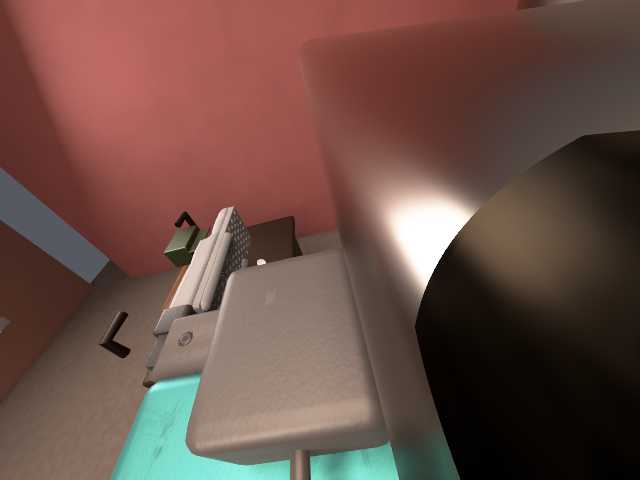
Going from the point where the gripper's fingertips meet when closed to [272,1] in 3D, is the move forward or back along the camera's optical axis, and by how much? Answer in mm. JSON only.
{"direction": "forward", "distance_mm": 1145}

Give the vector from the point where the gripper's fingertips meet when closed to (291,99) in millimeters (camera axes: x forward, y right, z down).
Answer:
(1454, -189, -938)

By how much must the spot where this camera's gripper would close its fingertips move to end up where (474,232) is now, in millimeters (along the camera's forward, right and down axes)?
(-84, 53, 20)

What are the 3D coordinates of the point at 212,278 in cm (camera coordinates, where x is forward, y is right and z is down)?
(10.7, -4.9, 1.7)

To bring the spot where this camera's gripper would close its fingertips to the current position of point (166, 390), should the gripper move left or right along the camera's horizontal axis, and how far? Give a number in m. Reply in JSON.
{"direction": "left", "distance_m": 0.035}

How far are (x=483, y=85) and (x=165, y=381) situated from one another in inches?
3.52

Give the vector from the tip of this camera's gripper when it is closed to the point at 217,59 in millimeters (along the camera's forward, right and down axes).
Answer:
(1283, -620, -1080)

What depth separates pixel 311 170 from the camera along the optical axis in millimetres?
1950

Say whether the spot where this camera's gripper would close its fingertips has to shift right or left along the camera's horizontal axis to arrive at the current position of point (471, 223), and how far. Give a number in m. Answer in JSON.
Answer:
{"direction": "right", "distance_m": 0.054}

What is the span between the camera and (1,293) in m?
1.905

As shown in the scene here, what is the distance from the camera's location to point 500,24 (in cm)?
2.9

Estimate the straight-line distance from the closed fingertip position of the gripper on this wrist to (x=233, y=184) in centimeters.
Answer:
199.6

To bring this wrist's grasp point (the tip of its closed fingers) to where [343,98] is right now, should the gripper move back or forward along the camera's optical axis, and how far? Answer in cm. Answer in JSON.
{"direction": "back", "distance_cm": 10.0}

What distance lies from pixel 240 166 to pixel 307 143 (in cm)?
56.3

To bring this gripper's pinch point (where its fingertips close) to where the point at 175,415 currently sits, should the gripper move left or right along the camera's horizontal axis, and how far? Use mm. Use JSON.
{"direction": "left", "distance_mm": 29}

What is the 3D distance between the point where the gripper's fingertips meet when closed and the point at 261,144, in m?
1.822

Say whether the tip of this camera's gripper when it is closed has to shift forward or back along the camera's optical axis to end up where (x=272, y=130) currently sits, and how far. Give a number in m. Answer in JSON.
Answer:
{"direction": "forward", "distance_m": 1.569}

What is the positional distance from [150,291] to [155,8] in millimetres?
2199

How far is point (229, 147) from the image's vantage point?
177.5cm

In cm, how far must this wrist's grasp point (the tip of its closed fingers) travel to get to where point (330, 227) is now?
219.9
